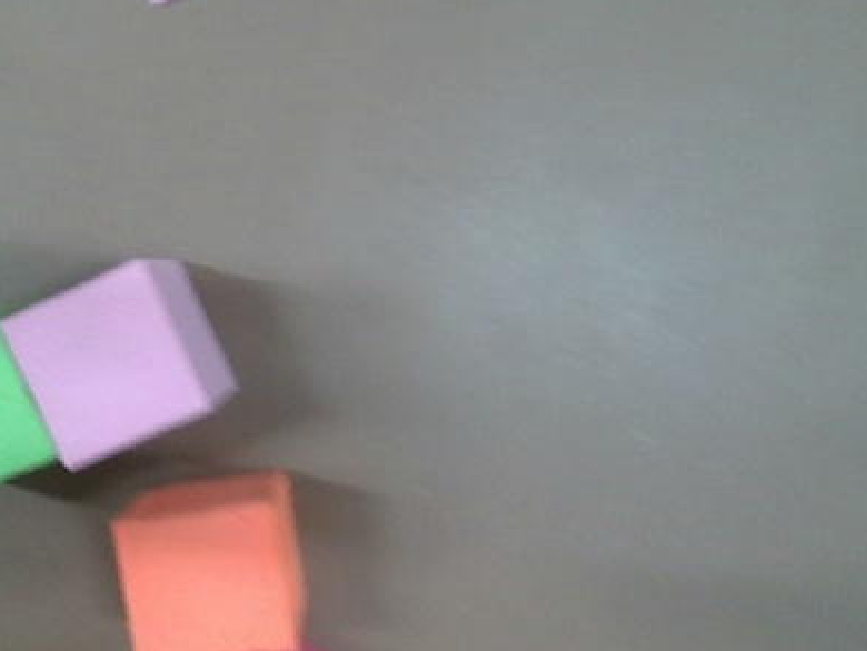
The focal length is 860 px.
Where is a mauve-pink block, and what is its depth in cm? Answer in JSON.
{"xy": [118, 354], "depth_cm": 31.2}
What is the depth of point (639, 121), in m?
0.348
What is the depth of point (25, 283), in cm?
37.0
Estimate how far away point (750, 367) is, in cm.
36.0
